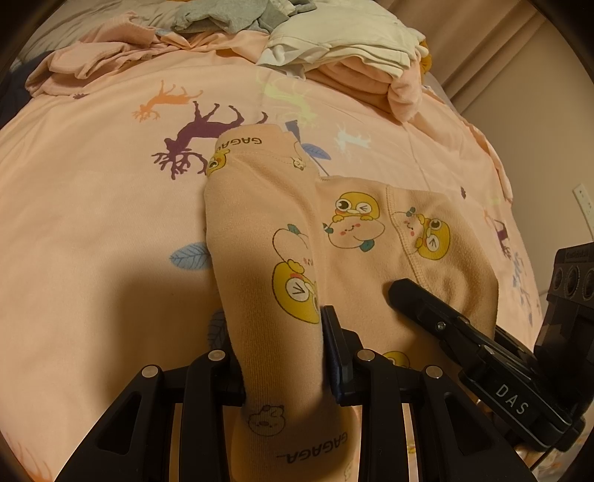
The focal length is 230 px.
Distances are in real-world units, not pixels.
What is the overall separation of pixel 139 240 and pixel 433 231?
0.616ft

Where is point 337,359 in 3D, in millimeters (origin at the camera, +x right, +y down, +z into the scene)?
(15, 38, 76)

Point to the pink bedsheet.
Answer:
[92,229]

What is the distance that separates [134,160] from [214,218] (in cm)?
10.9

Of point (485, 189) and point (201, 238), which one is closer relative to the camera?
point (201, 238)

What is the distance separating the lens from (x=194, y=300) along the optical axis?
0.374 ft

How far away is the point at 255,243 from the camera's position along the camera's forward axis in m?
0.090

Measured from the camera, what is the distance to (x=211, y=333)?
0.362 feet

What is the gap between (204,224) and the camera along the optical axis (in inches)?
5.29

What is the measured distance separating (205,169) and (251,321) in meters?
0.126

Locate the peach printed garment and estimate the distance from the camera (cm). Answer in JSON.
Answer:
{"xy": [356, 237], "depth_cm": 14.5}

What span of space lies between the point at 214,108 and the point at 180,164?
91mm

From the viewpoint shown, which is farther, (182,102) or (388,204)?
(182,102)

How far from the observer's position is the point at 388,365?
7.1 cm

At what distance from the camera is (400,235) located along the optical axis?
0.142 m

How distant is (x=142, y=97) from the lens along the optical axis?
0.158 m

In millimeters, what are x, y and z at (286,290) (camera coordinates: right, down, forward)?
(-4, 14, 85)

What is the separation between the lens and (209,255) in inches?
5.05

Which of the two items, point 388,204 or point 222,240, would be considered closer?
point 222,240
